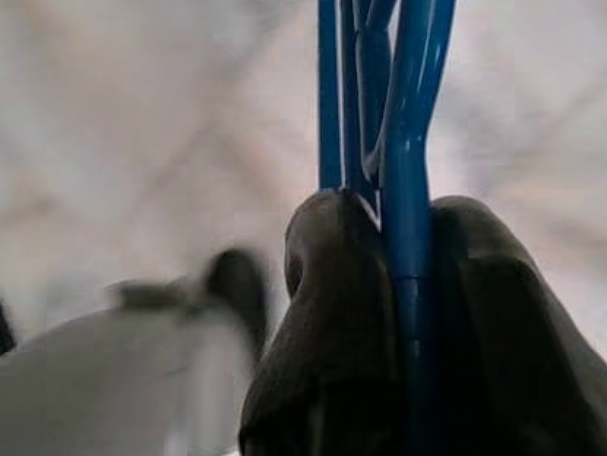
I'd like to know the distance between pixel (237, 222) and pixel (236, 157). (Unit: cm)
7.0 cm

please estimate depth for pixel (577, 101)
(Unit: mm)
599 mm

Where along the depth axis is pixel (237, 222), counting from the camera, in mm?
639 mm

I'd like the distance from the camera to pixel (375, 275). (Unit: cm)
7.1 cm

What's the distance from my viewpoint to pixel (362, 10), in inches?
5.0 in

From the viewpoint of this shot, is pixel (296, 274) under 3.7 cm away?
no

